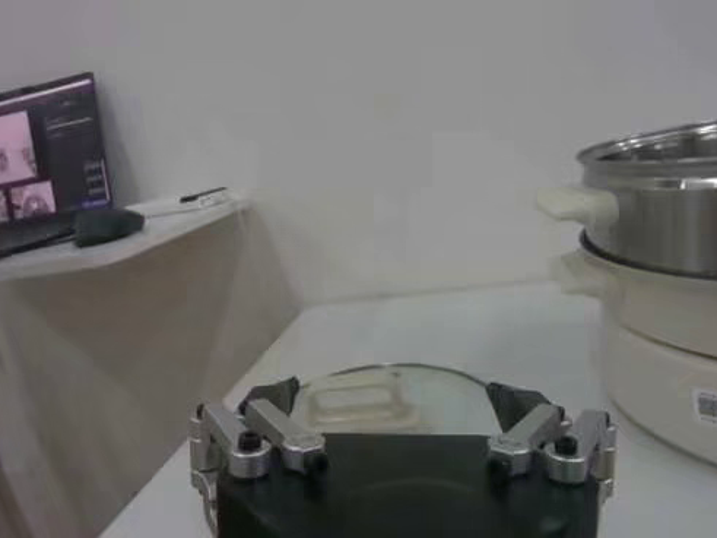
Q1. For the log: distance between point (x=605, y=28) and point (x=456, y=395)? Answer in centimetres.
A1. ~53.7 cm

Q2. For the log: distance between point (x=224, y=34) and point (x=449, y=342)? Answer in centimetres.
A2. ~60.3 cm

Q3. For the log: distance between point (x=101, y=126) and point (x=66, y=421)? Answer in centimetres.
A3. ~67.2 cm

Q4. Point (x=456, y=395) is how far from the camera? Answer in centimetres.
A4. ~49.4 cm

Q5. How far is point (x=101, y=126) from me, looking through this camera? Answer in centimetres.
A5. ~86.1 cm

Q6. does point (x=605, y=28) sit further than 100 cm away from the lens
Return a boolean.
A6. False

